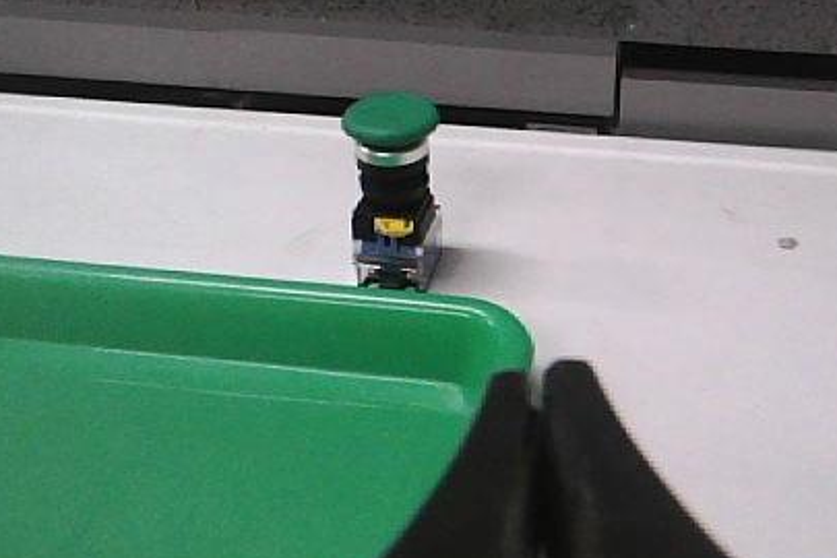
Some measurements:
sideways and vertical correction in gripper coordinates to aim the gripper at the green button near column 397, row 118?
left by 5.7 cm / down by 5.2 cm
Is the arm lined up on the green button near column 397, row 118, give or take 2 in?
nope
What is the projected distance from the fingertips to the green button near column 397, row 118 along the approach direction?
28.2 cm
